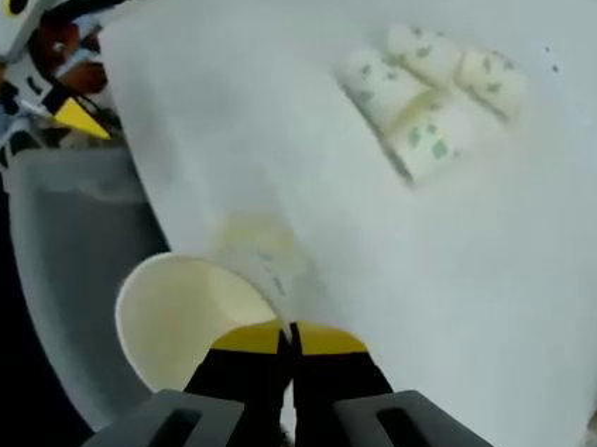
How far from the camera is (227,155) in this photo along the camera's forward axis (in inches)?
13.24

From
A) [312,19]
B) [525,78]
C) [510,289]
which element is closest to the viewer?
[525,78]

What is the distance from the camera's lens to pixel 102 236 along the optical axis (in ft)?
1.07

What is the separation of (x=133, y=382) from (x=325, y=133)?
0.38 m

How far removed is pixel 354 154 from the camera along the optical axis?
0.32 meters

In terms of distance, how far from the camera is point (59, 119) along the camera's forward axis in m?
0.18

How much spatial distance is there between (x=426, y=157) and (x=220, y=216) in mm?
229

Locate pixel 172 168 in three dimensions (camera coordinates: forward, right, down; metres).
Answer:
(0.346, -0.157, -0.066)

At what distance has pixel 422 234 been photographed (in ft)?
1.00

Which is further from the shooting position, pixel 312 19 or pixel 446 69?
pixel 312 19

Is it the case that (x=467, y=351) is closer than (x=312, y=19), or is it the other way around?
(x=467, y=351)

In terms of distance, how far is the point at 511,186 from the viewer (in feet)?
0.95

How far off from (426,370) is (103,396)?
1.197 ft

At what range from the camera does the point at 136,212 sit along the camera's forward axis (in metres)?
0.37

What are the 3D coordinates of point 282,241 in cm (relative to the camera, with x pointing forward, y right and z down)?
(32.3, -1.7, 2.0)

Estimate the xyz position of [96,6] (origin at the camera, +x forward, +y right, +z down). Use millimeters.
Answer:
(173, -187, -195)

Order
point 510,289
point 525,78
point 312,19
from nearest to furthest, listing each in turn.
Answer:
point 525,78, point 510,289, point 312,19

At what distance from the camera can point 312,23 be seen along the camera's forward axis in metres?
0.33

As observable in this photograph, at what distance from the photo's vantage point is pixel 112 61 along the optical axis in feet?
1.22

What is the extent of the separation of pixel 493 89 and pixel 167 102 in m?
0.41

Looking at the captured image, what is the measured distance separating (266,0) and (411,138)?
290 mm

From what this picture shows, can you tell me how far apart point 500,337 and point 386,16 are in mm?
436

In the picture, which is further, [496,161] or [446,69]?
[496,161]
